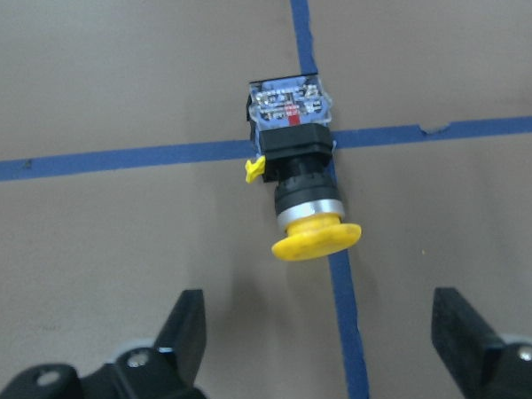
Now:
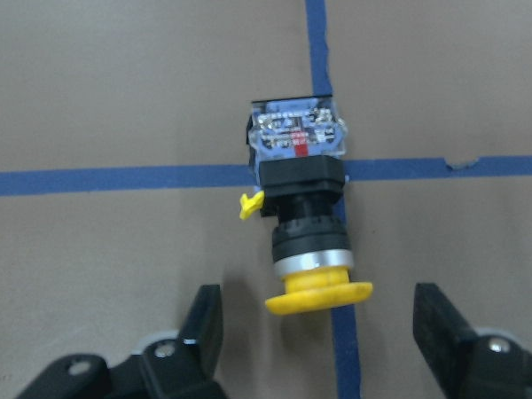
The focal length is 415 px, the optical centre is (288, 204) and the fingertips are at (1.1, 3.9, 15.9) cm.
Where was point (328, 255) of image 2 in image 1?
[322, 204]
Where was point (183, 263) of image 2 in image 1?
[198, 227]
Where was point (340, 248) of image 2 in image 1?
[332, 198]
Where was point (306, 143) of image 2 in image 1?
[297, 114]
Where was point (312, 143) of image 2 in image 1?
[303, 113]
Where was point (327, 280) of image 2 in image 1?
[322, 223]
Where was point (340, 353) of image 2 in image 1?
[339, 293]
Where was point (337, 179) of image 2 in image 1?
[326, 143]
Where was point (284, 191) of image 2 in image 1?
[281, 155]
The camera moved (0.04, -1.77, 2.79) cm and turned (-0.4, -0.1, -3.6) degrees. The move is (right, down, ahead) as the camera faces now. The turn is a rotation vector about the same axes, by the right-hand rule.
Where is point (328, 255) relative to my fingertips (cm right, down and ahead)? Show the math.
Same point in image 1: (322, 204)
Lens distortion: small
With the camera's turn undone = (322, 204) rotated by (0.4, 0.1, 3.6) degrees = (323, 203)
Parallax in y = 203 - 255 = -52 px
Pixels from centre = 203 - 204 = -1 px
Depth = (focal length × move down - pixels from centre × move ahead) / parallax = (415 × (-1.77) - (-1) × 2.79) / (-52) = (-734.55 - (-2.79)) / (-52) = -731.76 / (-52) = 14.1 cm
Right of the camera = (x - centre x) × depth / focal length = (328 - 288) × 14.1 / 415 = 1.4 cm
Down from the camera = (y - centre y) × depth / focal length = (255 - 204) × 14.1 / 415 = 1.7 cm
Offset = (right, down, depth) - fingertips = (1.4, 1.7, 14.1) - (1.1, 3.9, 15.9) = (0.3, -2.2, -1.8) cm
Would the fingertips close on that exact spot? no
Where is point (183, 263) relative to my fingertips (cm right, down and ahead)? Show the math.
Same point in image 1: (198, 227)
Lens distortion: small
With the camera's turn undone = (198, 227) rotated by (0.4, 0.1, 3.6) degrees = (198, 218)
Parallax in y = 218 - 263 = -45 px
Pixels from centre = 218 - 204 = 14 px
Depth = (focal length × move down - pixels from centre × move ahead) / parallax = (415 × (-1.77) - 14 × 2.79) / (-45) = (-734.55 - 39.06) / (-45) = -773.61 / (-45) = 17.2 cm
Right of the camera = (x - centre x) × depth / focal length = (183 - 288) × 17.2 / 415 = -4.4 cm
Down from the camera = (y - centre y) × depth / focal length = (263 - 204) × 17.2 / 415 = 2.4 cm
Offset = (right, down, depth) - fingertips = (-4.4, 2.4, 17.2) - (1.1, 3.9, 15.9) = (-5.5, -1.5, 1.3) cm
Would the fingertips close on that exact spot? no
